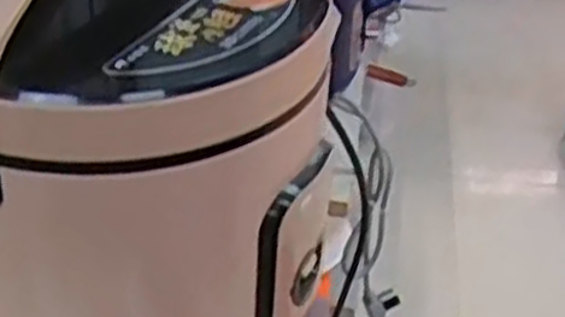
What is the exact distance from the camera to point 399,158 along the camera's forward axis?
87.71 inches

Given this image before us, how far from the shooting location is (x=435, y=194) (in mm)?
2218

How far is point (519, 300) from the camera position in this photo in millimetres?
2241

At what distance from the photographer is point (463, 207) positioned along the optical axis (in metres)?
2.244

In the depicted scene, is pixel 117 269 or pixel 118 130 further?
pixel 117 269

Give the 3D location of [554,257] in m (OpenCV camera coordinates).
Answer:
(0.658, 0.237, 2.272)

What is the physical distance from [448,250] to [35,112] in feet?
5.929

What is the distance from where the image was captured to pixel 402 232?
6.900 ft

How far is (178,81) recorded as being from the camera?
18.65 inches

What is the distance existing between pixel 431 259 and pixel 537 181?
367 millimetres

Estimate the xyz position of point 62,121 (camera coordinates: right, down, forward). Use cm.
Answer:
(-10.8, -1.8, 44.7)

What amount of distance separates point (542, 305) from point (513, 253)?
149 mm

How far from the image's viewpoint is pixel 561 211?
7.436 ft

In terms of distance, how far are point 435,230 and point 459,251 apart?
7.8cm

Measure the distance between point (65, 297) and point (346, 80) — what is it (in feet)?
1.294

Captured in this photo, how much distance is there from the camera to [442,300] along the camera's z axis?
2084 millimetres

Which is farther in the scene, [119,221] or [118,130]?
[119,221]

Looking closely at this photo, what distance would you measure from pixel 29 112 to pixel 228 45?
0.111m

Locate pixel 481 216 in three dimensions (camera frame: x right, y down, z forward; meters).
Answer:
(0.477, 0.138, 2.245)

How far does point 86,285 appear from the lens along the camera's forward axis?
0.592 m
